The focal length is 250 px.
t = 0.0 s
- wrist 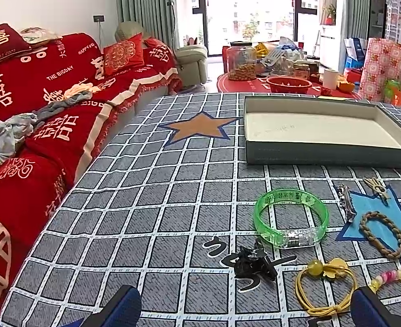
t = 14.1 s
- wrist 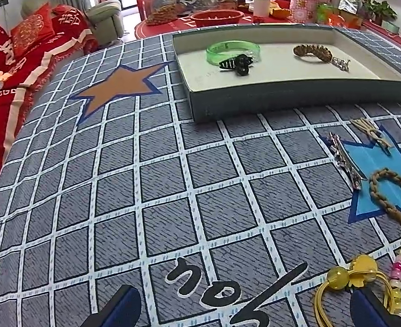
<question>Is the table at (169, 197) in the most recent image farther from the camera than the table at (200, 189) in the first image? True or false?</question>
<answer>False.</answer>
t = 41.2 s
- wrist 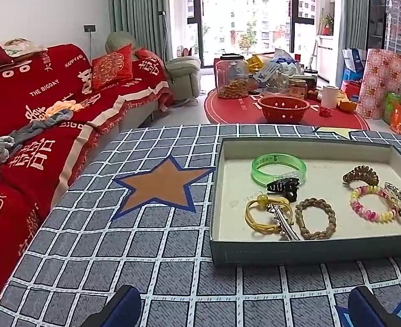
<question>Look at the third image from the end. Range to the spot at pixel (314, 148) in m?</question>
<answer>Approximately 0.299 m.</answer>
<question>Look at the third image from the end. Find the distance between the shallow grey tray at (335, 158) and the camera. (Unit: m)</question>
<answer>Approximately 0.302 m.</answer>
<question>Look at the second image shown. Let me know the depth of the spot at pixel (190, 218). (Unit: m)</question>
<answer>Approximately 0.164 m.</answer>
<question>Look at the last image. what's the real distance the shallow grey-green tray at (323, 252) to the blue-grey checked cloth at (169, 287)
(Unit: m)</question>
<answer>Approximately 0.141 m.</answer>
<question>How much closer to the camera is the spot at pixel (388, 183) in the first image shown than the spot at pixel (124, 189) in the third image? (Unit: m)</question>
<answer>0.090 m.</answer>
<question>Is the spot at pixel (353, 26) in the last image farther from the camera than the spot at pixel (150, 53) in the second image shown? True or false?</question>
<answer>True.</answer>
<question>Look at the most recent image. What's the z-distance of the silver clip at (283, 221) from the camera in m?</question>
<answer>Approximately 0.234 m.</answer>
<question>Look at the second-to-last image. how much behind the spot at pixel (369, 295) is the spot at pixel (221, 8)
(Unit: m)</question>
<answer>Approximately 0.975 m.</answer>
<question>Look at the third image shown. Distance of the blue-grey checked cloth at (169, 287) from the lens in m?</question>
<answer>Approximately 0.201 m.</answer>
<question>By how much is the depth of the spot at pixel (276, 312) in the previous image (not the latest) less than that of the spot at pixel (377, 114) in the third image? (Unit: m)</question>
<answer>2.036 m.</answer>
